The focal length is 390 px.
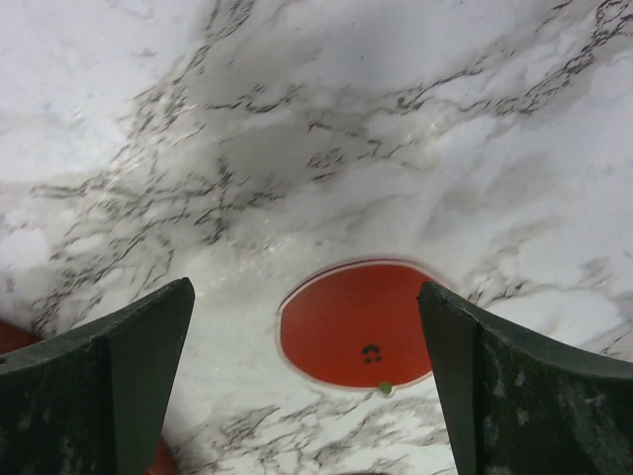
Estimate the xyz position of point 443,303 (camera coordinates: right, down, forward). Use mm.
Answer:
(39, 20, 121)

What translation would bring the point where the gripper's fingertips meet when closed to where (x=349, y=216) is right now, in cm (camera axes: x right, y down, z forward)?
(1.8, -2.9, 1.2)

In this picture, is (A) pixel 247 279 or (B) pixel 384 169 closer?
(B) pixel 384 169

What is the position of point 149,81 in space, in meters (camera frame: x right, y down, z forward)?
(-0.060, -0.056, 0.135)

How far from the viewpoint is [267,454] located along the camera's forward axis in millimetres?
232

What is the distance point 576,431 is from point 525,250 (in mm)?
124

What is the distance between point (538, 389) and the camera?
0.226 feet

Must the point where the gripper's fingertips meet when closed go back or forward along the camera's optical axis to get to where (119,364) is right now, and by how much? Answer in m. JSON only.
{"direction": "back", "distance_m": 0.053}

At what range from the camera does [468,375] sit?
0.332 ft

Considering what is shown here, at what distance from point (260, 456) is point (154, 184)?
6.87 inches

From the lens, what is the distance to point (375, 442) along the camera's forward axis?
0.229m

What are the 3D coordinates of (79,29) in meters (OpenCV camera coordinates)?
(-0.080, -0.070, 0.127)

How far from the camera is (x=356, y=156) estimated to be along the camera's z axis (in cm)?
14.9

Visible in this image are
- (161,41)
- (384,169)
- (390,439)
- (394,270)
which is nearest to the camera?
(161,41)

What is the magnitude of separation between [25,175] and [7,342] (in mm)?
80

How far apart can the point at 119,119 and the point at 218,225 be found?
53 millimetres

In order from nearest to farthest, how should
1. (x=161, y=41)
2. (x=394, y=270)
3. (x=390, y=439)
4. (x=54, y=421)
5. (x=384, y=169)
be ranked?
(x=54, y=421) < (x=161, y=41) < (x=384, y=169) < (x=394, y=270) < (x=390, y=439)

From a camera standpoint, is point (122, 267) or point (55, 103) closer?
point (55, 103)

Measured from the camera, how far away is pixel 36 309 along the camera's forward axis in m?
0.178

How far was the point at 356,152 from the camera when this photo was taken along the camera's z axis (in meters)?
0.149

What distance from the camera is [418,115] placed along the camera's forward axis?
14.3 cm

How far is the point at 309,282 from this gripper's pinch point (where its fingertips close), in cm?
2.6

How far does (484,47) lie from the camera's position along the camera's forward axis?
13.3cm

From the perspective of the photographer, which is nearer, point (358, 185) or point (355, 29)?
point (355, 29)

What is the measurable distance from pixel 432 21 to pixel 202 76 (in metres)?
0.081

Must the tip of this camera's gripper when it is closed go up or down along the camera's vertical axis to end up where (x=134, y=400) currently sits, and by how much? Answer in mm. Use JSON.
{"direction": "down", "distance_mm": 24}

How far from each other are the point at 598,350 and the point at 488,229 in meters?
0.102
